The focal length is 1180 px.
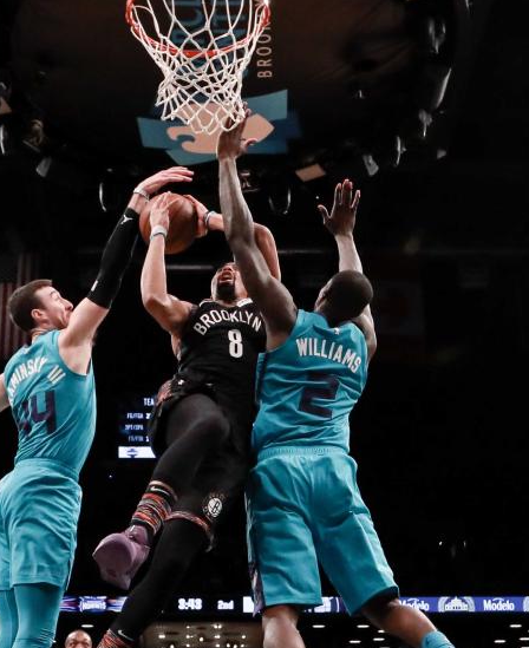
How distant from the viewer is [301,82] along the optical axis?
10169mm

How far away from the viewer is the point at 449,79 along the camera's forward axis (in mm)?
10233

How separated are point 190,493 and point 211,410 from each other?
0.40 meters

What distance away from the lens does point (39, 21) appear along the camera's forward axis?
9.57 meters

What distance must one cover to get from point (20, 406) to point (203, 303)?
0.98m

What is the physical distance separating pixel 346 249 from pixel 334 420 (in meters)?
0.87

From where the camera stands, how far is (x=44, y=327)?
18.6ft

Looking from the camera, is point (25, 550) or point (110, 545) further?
point (25, 550)

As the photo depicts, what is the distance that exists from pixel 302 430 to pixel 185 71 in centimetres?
371

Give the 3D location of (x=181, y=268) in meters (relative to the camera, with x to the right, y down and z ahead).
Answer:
(-1.18, -0.78, 16.71)

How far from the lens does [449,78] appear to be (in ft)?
33.5

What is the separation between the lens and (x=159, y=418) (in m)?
4.99

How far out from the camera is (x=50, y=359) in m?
5.34

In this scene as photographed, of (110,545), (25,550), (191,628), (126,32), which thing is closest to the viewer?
(110,545)

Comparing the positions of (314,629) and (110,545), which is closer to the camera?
(110,545)

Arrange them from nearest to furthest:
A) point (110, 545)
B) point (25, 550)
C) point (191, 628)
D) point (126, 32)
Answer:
point (110, 545) < point (25, 550) < point (126, 32) < point (191, 628)

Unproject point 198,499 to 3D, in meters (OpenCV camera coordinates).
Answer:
(-0.25, 0.68, 4.51)

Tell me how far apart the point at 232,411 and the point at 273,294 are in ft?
1.81

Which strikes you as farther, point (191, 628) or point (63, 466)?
point (191, 628)

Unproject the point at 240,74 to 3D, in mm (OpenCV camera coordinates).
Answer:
(-149, -1478, 7120)

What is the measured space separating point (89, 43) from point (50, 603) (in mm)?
5999

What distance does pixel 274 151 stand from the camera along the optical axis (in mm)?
10766

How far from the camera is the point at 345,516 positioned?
464cm
